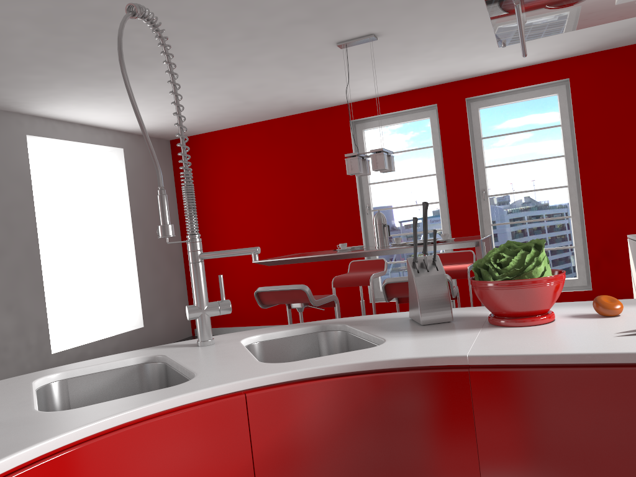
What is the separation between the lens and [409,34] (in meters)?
4.23

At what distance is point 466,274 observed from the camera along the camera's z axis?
15.1 feet

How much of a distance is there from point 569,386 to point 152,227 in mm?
6276

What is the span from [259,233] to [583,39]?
13.2 feet

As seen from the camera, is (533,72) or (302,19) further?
(533,72)

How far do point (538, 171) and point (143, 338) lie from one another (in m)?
4.76

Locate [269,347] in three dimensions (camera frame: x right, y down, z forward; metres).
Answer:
(-0.14, 0.32, 1.62)

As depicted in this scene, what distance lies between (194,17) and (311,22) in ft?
2.63

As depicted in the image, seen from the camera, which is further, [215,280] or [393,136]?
[215,280]

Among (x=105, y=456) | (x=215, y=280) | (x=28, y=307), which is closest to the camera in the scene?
(x=105, y=456)

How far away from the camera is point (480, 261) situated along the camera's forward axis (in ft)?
4.76

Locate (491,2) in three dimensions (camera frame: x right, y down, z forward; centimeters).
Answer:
(39, -53, 123)

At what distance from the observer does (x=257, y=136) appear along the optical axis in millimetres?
6768

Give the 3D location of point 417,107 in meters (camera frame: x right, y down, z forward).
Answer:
(1.09, -1.43, 6.00)

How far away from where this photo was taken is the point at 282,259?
413cm

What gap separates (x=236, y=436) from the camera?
3.60 ft

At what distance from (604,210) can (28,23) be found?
507 centimetres

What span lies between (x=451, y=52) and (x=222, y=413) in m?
4.43

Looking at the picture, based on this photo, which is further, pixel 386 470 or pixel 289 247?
pixel 289 247

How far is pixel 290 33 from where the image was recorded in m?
3.93

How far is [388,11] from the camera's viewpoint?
12.2ft

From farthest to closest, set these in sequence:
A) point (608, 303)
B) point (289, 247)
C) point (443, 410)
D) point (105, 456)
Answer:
point (289, 247)
point (608, 303)
point (443, 410)
point (105, 456)

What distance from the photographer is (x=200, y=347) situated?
1520 millimetres
